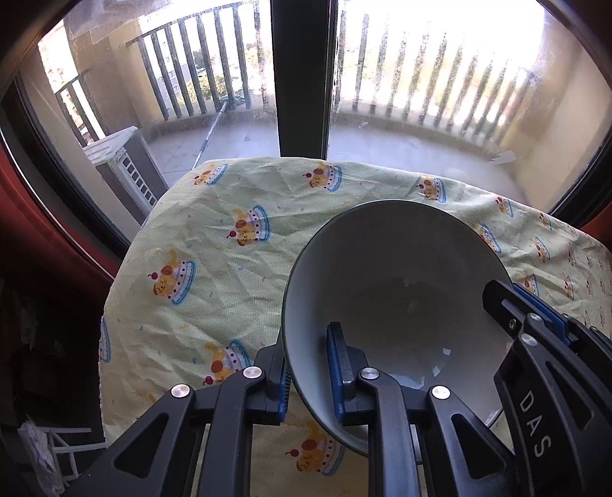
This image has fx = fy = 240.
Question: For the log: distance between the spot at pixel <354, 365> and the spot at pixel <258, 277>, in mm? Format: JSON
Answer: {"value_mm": 104}

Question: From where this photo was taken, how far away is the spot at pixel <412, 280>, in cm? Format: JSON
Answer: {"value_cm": 13.0}

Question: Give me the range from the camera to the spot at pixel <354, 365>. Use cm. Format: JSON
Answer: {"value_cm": 8.3}

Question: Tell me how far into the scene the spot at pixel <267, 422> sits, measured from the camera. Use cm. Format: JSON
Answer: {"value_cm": 6.5}

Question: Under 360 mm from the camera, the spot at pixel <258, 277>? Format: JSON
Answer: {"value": true}

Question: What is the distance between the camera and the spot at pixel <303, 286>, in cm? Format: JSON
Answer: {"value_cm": 10.3}

